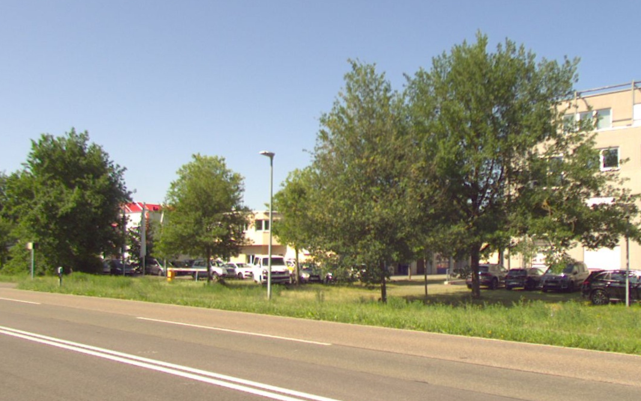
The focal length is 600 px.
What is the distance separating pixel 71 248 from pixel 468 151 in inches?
1148

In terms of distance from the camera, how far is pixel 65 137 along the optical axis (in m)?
45.1

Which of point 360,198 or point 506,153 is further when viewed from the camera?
point 506,153

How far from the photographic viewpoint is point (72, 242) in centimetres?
4423

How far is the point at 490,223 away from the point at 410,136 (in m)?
6.20

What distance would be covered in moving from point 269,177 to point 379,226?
14.5 feet

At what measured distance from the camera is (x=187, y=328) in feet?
40.9

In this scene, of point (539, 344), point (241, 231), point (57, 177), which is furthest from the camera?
point (57, 177)

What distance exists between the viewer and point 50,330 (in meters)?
11.4

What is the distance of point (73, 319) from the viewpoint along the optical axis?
545 inches

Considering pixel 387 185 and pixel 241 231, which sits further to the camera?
pixel 241 231

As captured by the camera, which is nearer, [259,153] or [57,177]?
[259,153]

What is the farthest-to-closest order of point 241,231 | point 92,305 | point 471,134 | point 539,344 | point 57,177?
point 57,177 → point 241,231 → point 471,134 → point 92,305 → point 539,344

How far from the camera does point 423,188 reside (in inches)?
942

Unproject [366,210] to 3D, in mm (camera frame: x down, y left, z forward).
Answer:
(373, -1751, 22427)

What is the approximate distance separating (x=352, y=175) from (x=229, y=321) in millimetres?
14285

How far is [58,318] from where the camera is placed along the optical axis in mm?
14043

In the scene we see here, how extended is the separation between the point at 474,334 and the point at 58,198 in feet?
125

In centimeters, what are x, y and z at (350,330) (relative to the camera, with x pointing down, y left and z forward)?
(264, -64, 1232)

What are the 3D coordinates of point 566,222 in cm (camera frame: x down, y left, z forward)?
(98, -1118, 2671)

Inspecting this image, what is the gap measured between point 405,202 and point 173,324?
11504mm

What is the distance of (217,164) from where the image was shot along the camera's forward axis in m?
74.9

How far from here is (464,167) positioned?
85.3 ft
